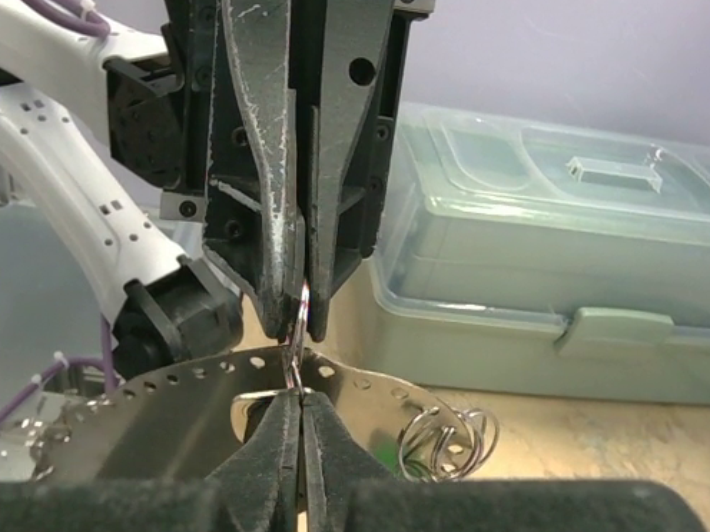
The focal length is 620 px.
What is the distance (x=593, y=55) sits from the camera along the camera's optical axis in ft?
2.099

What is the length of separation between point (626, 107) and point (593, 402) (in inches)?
12.21

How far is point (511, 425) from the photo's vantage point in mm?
600

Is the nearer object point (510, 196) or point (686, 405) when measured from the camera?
point (510, 196)

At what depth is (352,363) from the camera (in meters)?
0.618

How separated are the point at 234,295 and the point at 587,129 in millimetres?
409

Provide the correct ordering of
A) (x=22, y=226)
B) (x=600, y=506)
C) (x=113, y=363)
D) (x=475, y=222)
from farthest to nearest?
(x=22, y=226) > (x=475, y=222) > (x=113, y=363) > (x=600, y=506)

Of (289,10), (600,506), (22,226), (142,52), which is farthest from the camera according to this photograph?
(22,226)

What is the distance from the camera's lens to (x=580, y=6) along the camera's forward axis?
61.0cm

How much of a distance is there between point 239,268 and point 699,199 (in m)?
0.519

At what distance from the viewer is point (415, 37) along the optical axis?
2.046 ft

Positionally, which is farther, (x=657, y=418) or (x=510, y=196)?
(x=657, y=418)

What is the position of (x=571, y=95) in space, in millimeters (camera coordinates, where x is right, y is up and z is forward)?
(224, 178, 665)

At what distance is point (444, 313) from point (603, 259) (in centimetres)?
13.8

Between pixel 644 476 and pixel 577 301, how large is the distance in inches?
7.25

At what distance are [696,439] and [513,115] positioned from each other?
37.8cm

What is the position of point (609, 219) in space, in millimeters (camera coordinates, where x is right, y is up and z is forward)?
(205, 38, 520)

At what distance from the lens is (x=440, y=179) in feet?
1.682

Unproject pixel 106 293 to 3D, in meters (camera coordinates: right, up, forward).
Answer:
(-0.180, -0.020, 0.437)

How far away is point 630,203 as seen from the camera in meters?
0.542

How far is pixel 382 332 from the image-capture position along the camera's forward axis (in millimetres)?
552

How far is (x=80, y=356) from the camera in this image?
541 mm
